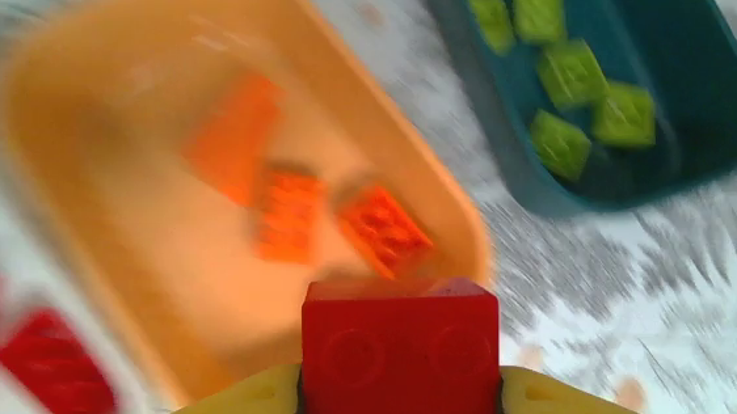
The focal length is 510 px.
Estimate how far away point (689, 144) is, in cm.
34.8
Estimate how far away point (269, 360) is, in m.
0.278
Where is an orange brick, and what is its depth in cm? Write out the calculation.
Location: (375, 223)
Edges: (353, 199), (412, 266)
Apparent size = sqrt((412 - 353)**2 + (266 - 199)**2) = 89 px
Real size ~ 5.0 cm
Depth = focal length * real size / apparent size = 510 * 5.0 / 89 = 28.7 cm
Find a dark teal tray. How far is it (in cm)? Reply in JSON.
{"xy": [637, 0], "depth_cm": 36.2}
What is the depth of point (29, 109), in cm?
25.0
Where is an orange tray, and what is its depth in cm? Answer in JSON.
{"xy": [101, 92], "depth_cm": 29.4}
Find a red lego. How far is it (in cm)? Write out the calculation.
Location: (401, 380)
Edges: (304, 400), (497, 400)
Apparent size = 497 - 304 = 193 px
Real size ~ 3.0 cm
Depth = focal length * real size / apparent size = 510 * 3.0 / 193 = 7.9 cm
